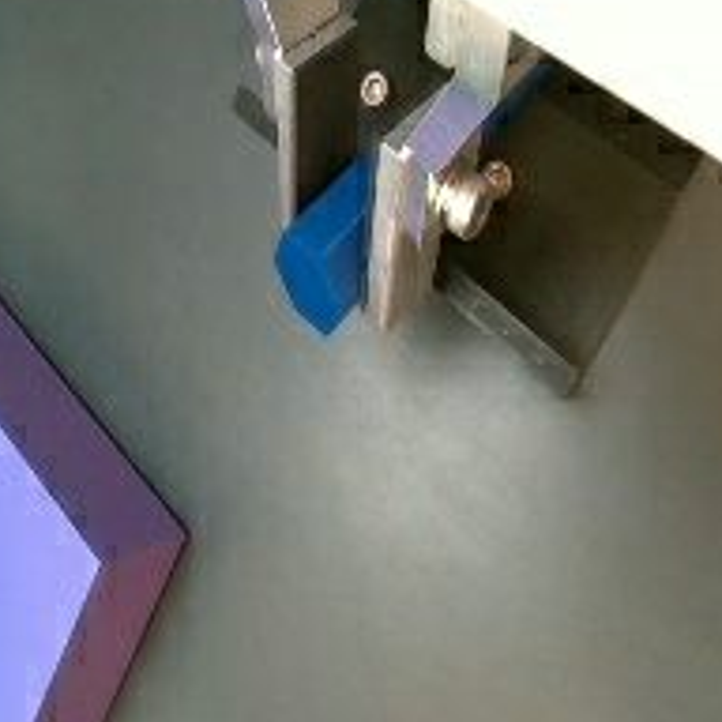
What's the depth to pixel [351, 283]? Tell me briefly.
0.146 m from the camera.
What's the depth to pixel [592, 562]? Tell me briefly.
0.193 m from the camera.
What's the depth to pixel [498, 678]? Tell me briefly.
0.200 m from the camera.
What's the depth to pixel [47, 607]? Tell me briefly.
0.197 m from the camera.
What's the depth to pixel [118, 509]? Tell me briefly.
0.219 m from the camera.
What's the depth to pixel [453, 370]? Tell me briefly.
0.210 m from the camera.
